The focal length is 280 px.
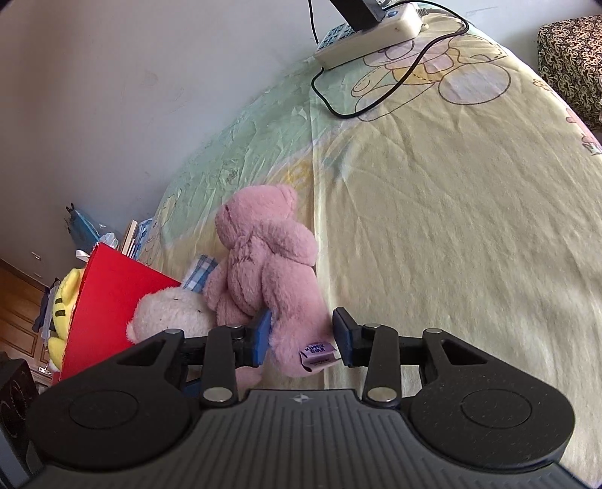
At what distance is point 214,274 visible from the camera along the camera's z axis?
8.19 inches

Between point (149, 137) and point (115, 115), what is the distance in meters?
0.117

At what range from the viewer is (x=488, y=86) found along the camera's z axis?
15.4 cm

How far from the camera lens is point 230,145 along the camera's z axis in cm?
48.1

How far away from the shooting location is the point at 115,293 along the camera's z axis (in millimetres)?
228

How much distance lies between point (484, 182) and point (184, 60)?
0.568 metres

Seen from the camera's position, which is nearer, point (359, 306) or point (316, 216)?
point (359, 306)

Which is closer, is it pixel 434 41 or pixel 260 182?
pixel 434 41

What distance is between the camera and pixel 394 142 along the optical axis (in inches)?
7.88

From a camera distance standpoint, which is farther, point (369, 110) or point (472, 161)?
point (369, 110)

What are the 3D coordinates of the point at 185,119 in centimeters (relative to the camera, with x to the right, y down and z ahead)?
(-26.9, -28.9, 56.3)

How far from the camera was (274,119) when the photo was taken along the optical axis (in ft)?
1.273

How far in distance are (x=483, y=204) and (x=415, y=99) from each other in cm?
12.7

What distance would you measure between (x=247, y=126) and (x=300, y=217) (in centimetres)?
31.3

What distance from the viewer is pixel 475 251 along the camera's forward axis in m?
0.124

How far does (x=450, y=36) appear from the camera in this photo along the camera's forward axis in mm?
201

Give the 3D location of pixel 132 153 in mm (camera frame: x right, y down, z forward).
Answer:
(-465, -249, 639)

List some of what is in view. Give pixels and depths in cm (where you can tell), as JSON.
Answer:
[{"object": "red box", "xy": [109, 301], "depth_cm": 22.0}, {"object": "yellow plush", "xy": [64, 301], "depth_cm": 18.5}, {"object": "patterned cushion", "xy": [572, 56]}, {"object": "purple tag", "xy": [316, 352], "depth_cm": 12.4}]
